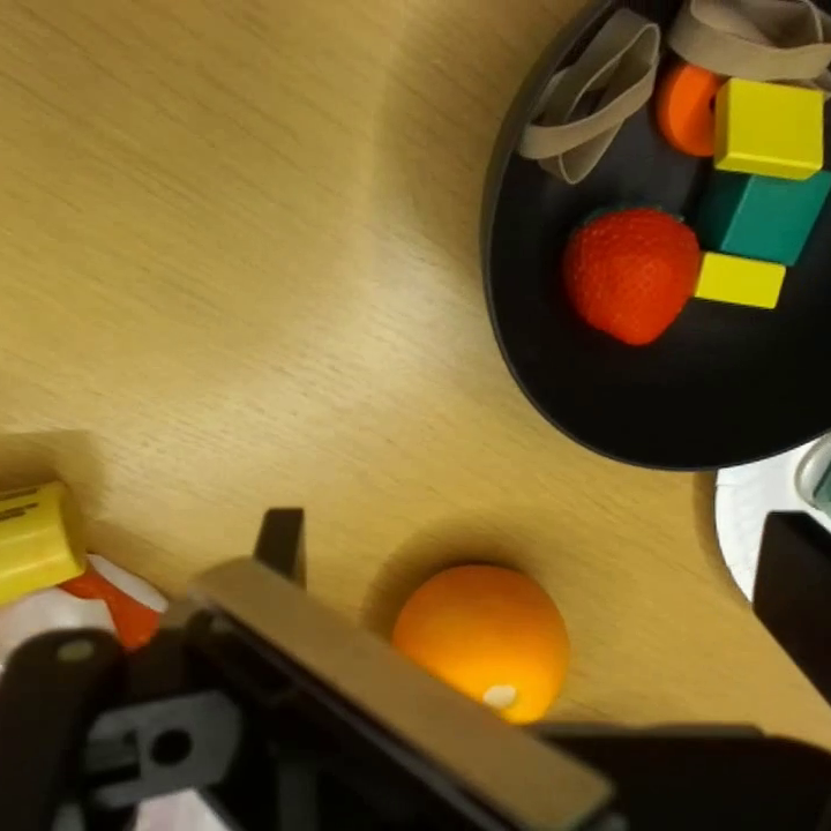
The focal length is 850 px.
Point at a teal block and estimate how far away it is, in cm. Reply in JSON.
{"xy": [758, 209], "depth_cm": 30.0}
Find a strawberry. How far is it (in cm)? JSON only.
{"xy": [630, 263], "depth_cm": 28.6}
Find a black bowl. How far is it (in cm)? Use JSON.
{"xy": [708, 399], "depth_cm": 32.9}
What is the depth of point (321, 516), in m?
0.370
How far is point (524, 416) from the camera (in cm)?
35.6
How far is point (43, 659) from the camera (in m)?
0.101
